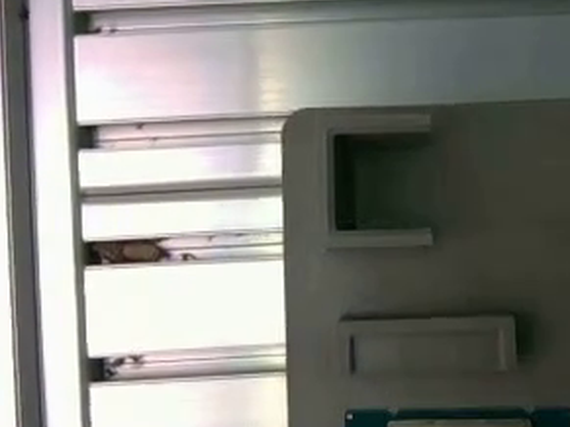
Relative to the camera, the surface at (382, 8) sits at a depth of 0.269 m.
From the lens, the surface at (124, 410) is about 0.276 m away.
The distance between the lens and the surface at (375, 49) is 0.267 m.
The distance between the camera and the surface at (234, 375) comes out to 0.270 m.
